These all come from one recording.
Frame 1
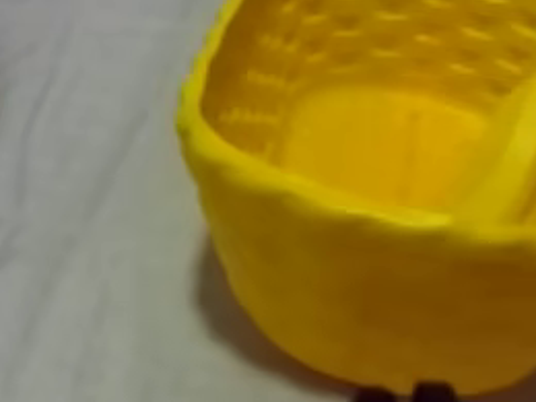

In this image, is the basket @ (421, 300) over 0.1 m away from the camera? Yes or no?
Yes.
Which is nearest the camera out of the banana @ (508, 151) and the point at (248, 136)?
The point at (248, 136).
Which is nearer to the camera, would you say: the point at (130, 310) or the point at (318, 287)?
The point at (318, 287).
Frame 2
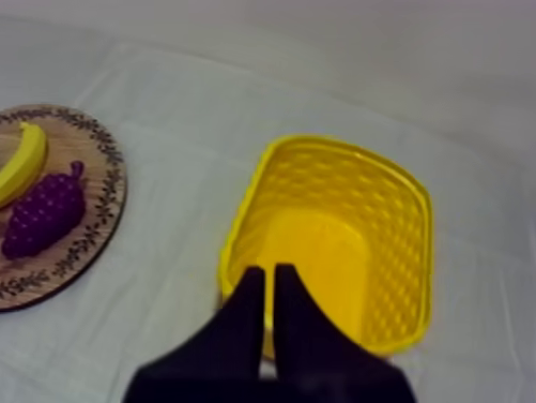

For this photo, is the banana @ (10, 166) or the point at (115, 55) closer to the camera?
The banana @ (10, 166).
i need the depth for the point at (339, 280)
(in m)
0.443 m.
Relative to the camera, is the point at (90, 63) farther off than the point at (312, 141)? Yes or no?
Yes.
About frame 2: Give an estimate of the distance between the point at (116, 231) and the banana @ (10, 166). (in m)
0.154 m.
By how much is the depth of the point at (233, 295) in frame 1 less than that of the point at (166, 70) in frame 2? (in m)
0.281 m.
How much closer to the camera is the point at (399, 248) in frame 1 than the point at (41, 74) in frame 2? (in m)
0.347 m.
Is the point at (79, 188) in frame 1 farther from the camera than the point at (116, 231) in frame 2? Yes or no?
No.
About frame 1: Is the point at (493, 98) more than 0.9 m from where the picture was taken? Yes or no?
No.
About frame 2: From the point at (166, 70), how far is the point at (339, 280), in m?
0.411 m.
